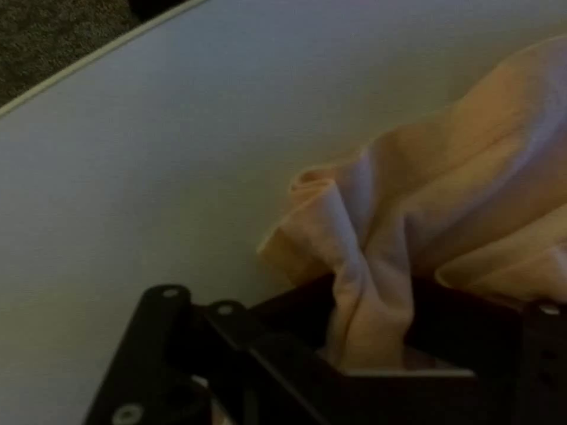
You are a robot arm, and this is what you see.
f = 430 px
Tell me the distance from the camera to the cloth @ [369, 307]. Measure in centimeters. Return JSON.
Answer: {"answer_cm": 12.4}
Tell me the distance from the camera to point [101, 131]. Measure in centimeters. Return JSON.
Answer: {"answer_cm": 13.8}
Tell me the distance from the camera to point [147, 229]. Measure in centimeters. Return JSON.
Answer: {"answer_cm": 14.3}
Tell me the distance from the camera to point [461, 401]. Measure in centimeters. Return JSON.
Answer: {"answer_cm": 8.9}
